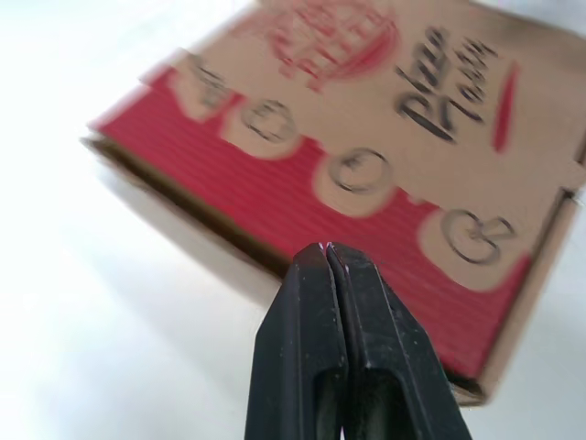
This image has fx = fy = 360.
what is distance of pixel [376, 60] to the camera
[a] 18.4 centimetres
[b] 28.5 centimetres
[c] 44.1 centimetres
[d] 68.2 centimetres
[a] 18.4 centimetres
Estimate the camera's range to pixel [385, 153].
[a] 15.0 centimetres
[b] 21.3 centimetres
[a] 15.0 centimetres
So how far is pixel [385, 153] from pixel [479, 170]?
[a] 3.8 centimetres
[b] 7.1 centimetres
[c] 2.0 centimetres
[a] 3.8 centimetres
